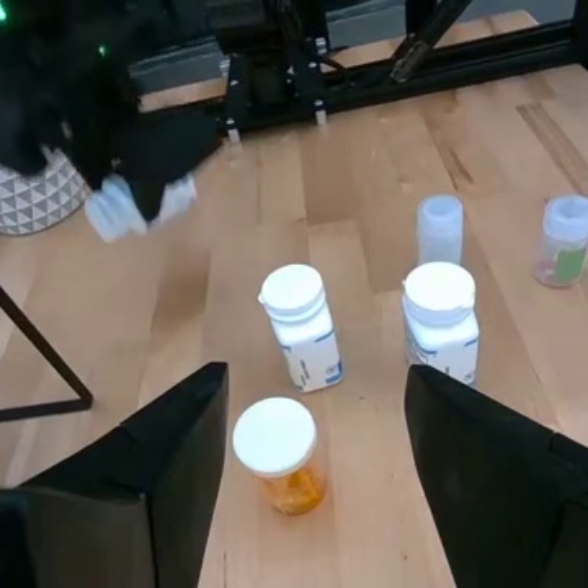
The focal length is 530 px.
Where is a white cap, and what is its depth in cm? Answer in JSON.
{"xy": [273, 435], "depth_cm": 28.6}
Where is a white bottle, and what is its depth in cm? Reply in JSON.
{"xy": [291, 296], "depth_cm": 32.8}
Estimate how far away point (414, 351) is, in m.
0.336
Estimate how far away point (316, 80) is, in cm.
64.6
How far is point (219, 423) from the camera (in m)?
0.094
